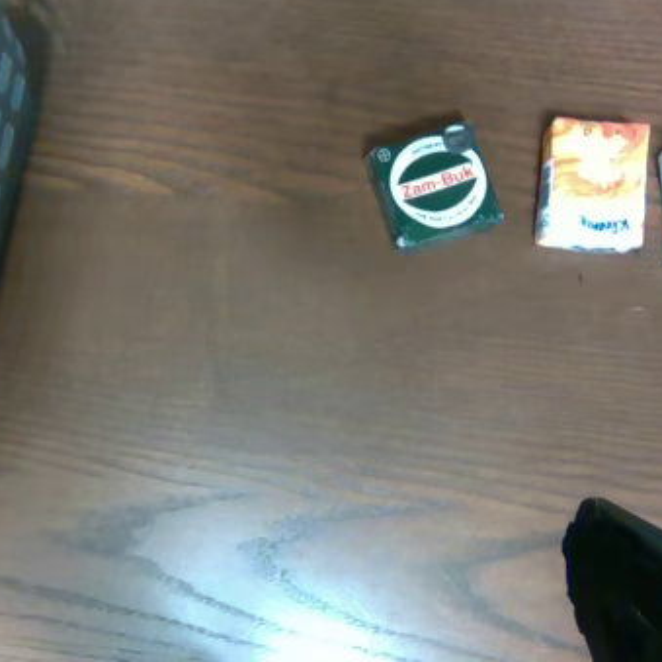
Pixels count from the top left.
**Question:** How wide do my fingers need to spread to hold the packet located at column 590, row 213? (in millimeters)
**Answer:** 56 mm

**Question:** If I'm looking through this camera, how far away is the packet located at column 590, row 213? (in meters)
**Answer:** 0.362 m

